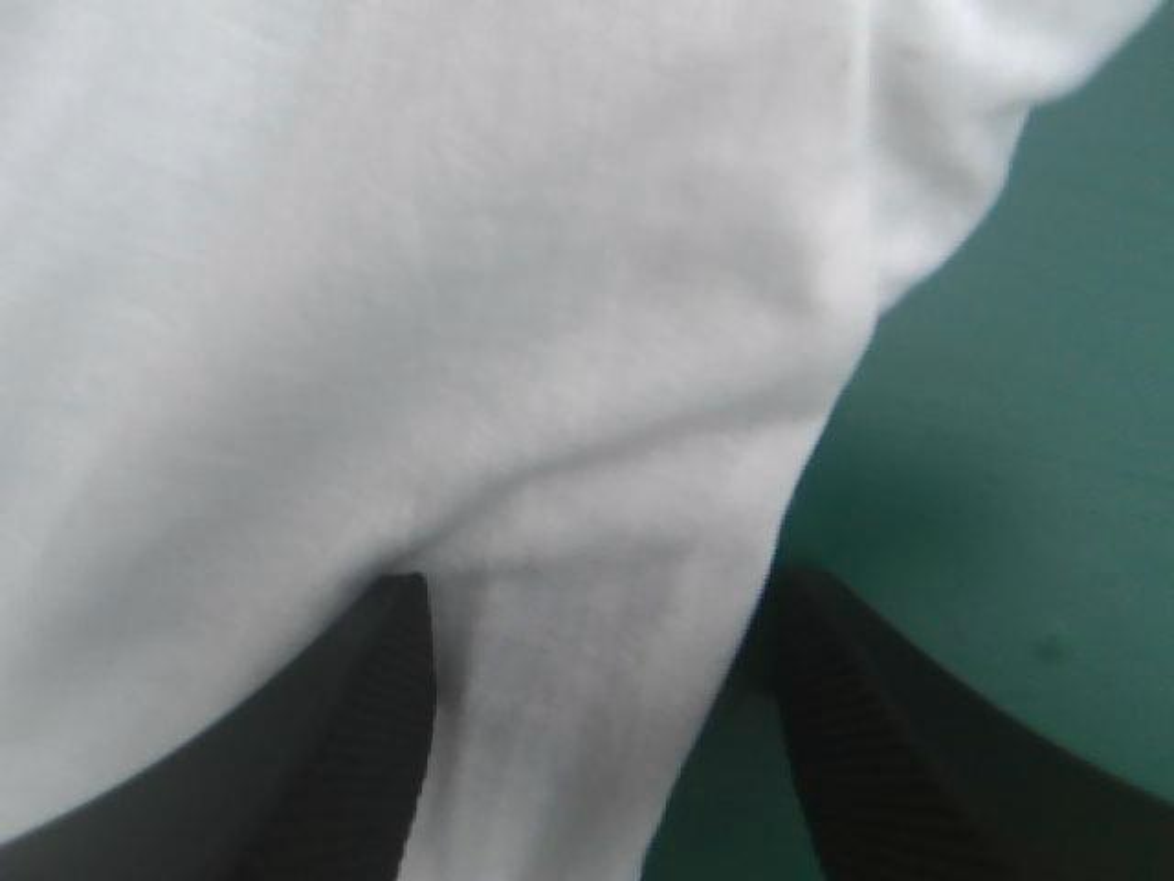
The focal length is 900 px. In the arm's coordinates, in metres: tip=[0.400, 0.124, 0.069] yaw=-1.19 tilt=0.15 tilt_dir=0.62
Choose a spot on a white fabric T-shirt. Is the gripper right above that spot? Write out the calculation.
White fabric T-shirt: at (490, 298)
Spot straight below the gripper: (595, 636)
Offset right in the picture: about -0.013 m
Offset up in the picture: about 0.046 m
Picture right, in the arm's axes = (cos(yaw), sin(yaw)) = (cos(-1.19), sin(-1.19)) = (0.372, -0.928)
Picture up, in the arm's axes = (-sin(yaw), cos(yaw)) = (0.928, 0.372)
Move = offset right * picture right + offset up * picture up = -0.013 * (0.372, -0.928) + 0.046 * (0.928, 0.372) = (0.038, 0.029) m
New position = tip + move = (0.400, 0.124) + (0.038, 0.029) = (0.438, 0.153) m
Distance to move = sqrt(0.038^2 + 0.029^2) = 0.048 m
Lined up (within 0.02 m)? 0.048 >= 0.02, so no
